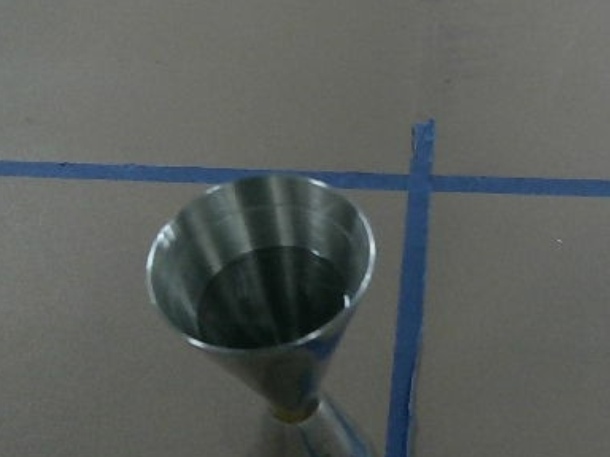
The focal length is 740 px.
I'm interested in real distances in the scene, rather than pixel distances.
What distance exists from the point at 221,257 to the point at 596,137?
0.730ft

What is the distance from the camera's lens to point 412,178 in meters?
0.328

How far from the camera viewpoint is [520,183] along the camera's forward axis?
0.319 m

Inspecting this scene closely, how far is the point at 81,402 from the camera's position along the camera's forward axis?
10.84 inches

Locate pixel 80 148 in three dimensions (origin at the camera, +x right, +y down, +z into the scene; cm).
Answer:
(-10.7, -3.9, 36.5)

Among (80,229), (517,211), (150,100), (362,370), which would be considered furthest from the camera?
(150,100)

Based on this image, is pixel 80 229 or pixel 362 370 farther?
pixel 80 229

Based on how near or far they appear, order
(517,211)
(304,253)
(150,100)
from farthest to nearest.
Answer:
(150,100), (517,211), (304,253)

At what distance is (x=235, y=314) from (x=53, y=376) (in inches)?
5.12

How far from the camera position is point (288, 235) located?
0.596 ft

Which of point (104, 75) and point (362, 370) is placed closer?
point (362, 370)

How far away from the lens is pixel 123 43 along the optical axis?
1.371 ft

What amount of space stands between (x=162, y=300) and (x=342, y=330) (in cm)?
3.9

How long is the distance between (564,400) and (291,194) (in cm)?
13.9

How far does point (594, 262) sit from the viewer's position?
28.7 cm

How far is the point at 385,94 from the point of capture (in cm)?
36.7

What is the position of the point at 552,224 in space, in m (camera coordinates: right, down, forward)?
(0.103, -0.002, 0.302)

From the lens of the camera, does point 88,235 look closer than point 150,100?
Yes

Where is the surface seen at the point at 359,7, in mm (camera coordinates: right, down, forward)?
(31, -127, 418)

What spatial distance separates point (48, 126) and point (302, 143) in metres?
0.129

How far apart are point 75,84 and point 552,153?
0.246 m

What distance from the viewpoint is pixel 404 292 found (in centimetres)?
28.9

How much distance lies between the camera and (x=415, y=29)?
39.9 cm
